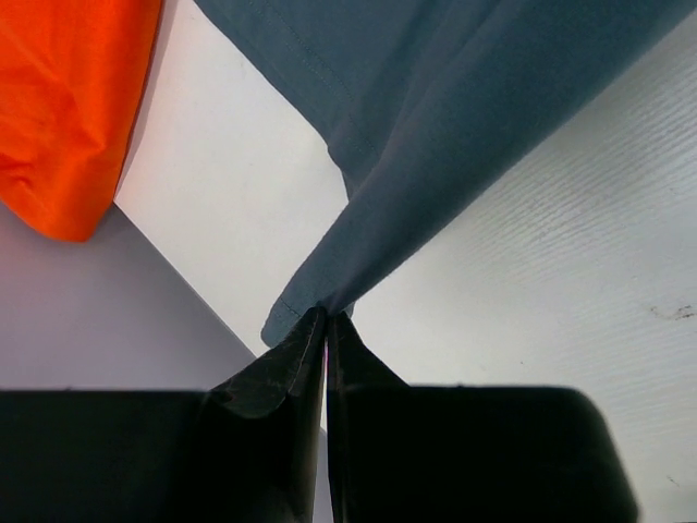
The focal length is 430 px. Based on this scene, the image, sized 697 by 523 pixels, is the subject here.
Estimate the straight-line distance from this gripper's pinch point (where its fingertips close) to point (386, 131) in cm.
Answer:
11.4

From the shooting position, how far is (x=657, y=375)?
0.220 m

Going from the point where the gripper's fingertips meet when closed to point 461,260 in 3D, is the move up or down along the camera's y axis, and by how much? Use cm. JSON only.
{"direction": "up", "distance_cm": 2.1}

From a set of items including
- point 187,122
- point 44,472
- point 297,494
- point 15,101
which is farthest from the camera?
point 15,101

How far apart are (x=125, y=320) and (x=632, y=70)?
395 millimetres

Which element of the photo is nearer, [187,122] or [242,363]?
[187,122]

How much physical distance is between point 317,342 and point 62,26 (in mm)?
270

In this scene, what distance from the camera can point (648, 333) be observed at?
0.211 meters

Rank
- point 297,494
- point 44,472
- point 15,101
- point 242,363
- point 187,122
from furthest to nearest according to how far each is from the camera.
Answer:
point 242,363, point 15,101, point 187,122, point 297,494, point 44,472

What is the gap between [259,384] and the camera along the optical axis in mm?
82

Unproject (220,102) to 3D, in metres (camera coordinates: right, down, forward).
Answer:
(-0.076, -0.101, 0.258)

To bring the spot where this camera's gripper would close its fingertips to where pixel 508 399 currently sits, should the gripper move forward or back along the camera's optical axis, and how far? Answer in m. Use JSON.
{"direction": "back", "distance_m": 0.116}

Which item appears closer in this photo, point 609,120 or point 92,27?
point 609,120

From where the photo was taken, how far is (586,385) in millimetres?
242

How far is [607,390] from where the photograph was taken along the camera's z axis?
9.33 inches

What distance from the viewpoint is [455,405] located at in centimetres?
3.3

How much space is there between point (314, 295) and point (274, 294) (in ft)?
0.547

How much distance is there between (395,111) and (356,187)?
49mm

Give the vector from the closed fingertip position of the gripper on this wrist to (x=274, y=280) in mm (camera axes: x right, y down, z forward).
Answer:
(-46, -8, 166)

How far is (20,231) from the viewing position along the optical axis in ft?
1.178

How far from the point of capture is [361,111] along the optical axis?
0.714 feet

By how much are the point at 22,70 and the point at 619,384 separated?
427 millimetres

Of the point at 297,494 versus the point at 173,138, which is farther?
the point at 173,138

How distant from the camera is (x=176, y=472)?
0.030 m

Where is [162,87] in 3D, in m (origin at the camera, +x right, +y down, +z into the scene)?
(-0.117, -0.116, 0.272)

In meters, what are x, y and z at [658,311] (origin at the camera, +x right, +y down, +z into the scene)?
(0.152, 0.021, 0.204)

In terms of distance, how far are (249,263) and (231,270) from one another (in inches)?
0.92
